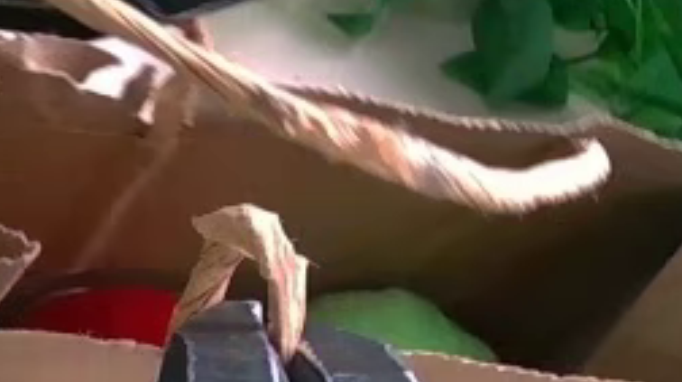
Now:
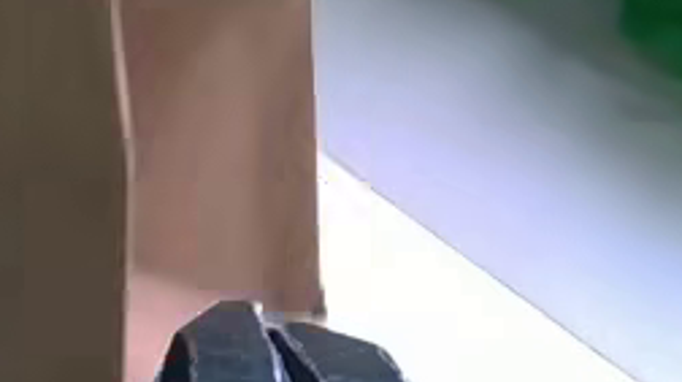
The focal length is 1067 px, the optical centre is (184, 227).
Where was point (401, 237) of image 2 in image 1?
out of view
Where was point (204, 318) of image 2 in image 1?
on the gripper
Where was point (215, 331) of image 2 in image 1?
on the gripper
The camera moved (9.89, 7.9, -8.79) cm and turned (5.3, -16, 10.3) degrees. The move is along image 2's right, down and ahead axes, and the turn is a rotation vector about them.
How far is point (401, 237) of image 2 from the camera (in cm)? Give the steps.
Match in image 1: out of view, so can't triangulate
Estimated depth ≈ 32.5 cm
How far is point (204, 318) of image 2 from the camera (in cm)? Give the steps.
Match in image 1: it moves with the camera, so can't triangulate
Estimated depth ≈ 8.5 cm
